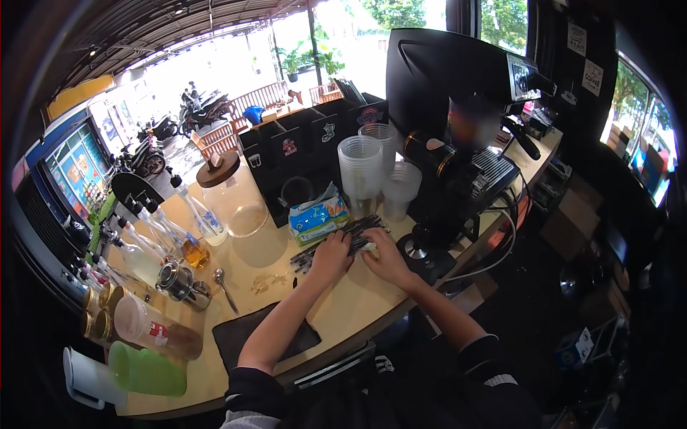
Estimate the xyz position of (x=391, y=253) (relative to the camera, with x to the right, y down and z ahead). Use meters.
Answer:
(0.088, 0.064, 0.434)

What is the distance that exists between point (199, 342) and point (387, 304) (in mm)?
462

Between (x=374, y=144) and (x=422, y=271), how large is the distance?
0.990 ft

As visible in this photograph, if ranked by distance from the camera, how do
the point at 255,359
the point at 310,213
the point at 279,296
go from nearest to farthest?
the point at 255,359 → the point at 279,296 → the point at 310,213

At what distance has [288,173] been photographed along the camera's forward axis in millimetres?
558

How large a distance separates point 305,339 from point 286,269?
18.2cm

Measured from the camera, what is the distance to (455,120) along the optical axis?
0.39 meters

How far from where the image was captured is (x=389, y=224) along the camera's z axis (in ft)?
1.89

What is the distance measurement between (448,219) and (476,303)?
0.90 m

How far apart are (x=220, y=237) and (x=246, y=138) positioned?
29.0cm

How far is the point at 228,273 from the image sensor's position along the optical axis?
0.52m

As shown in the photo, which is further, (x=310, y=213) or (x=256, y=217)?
(x=256, y=217)

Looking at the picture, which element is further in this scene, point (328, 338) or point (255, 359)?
point (328, 338)

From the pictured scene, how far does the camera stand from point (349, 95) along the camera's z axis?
53.6 centimetres

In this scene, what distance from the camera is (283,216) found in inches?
23.20

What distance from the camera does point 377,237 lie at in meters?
0.45

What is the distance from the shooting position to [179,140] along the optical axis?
5.46m

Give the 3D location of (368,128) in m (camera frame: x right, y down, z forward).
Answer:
(0.051, -0.225, 0.500)

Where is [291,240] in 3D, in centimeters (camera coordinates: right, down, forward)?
(-15.0, 5.2, 57.2)

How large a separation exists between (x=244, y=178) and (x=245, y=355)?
1.810ft

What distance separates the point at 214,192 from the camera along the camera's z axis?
2.041ft

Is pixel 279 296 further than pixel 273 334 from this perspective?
Yes

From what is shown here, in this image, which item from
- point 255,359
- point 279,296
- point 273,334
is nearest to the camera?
point 255,359
